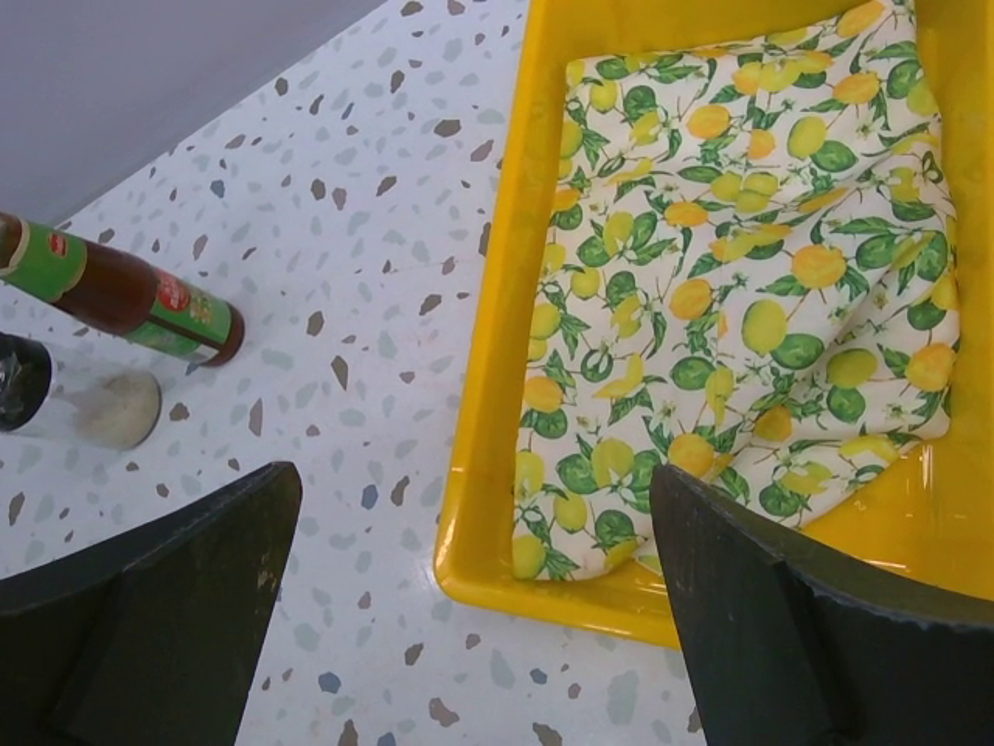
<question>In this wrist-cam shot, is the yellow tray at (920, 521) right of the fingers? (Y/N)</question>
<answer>Y</answer>
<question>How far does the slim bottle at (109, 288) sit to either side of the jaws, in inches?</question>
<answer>8.9 in to the left</answer>
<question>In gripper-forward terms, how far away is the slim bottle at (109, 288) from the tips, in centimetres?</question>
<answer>19.9 cm</answer>
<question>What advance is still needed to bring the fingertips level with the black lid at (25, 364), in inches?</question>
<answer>7.0 in</answer>
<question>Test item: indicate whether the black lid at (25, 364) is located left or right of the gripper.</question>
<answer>Left</answer>
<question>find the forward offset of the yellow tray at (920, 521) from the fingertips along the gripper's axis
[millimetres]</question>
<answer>60 mm</answer>
